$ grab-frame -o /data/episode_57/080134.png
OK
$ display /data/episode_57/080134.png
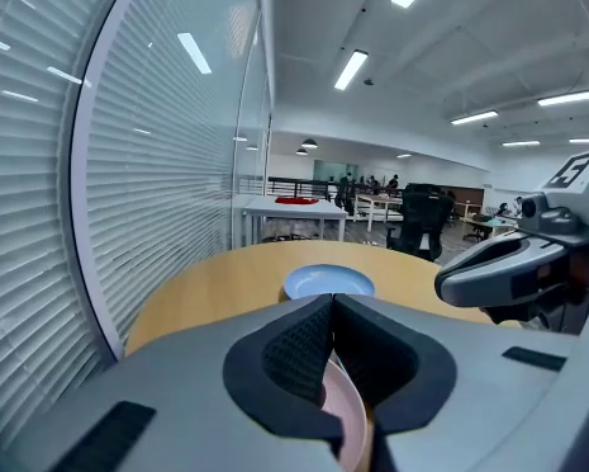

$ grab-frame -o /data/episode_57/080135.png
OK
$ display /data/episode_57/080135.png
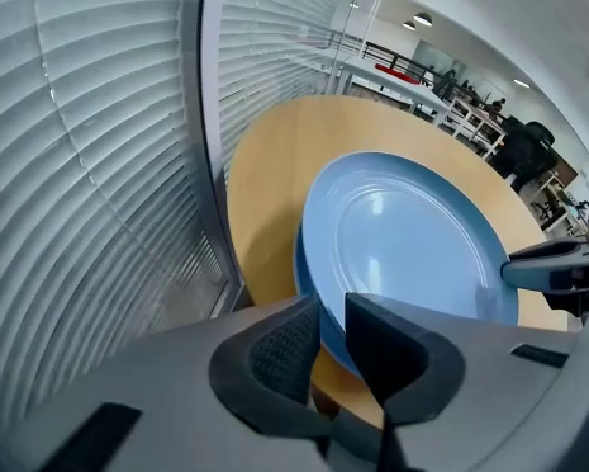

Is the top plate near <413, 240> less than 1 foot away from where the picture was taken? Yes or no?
yes
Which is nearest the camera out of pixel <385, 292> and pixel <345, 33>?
pixel <385, 292>
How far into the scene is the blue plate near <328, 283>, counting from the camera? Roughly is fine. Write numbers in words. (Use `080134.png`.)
two feet
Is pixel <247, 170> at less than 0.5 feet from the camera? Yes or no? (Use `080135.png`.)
no
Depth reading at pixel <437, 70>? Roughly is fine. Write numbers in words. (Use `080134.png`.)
eight feet
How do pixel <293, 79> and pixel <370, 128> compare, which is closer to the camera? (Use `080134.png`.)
pixel <293, 79>
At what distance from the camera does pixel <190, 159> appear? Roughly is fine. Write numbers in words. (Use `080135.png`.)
one foot
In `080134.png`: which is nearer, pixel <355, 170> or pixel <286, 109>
pixel <286, 109>
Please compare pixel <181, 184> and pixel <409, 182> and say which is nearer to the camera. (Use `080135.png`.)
pixel <409, 182>
